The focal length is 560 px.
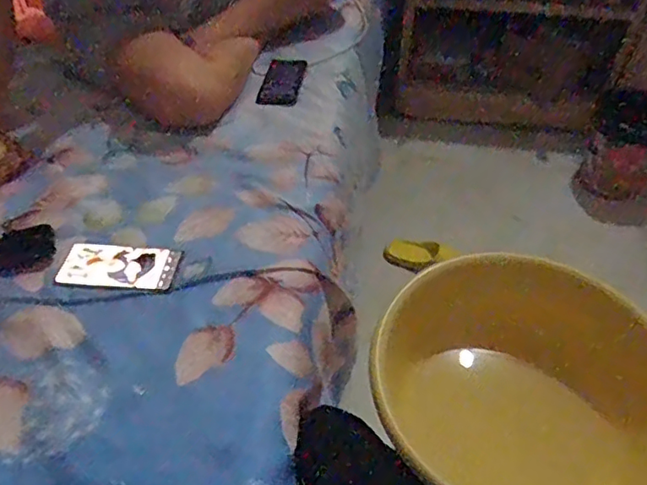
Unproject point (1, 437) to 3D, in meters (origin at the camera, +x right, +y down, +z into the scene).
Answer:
(-0.342, 0.207, 0.592)

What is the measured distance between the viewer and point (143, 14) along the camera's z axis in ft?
3.489

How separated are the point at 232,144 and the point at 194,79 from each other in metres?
0.189

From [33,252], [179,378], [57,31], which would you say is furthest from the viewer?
[57,31]

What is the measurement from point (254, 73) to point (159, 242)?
486 millimetres

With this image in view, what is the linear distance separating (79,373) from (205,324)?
0.502 feet

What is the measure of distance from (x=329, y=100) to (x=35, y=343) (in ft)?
2.293

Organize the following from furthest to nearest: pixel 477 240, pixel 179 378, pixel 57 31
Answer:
pixel 477 240
pixel 57 31
pixel 179 378

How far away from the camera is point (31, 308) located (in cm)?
72.4

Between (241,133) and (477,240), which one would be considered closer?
(241,133)

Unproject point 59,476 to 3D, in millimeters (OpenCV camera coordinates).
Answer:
(-268, 238, 566)

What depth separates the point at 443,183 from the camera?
1521 mm

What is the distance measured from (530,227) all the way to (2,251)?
1243 mm

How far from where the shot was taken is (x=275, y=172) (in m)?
0.917

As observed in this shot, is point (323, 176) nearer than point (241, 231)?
No

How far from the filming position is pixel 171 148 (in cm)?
97.5

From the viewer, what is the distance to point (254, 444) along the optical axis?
23.80 inches

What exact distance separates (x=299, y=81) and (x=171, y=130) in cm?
27.9

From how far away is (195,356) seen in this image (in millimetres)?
670

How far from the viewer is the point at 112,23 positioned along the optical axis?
106.7 cm

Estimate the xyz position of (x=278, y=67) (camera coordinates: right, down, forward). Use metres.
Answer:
(-0.093, -0.361, 1.149)

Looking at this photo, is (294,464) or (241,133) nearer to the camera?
(294,464)

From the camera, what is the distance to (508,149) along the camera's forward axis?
1.367 meters
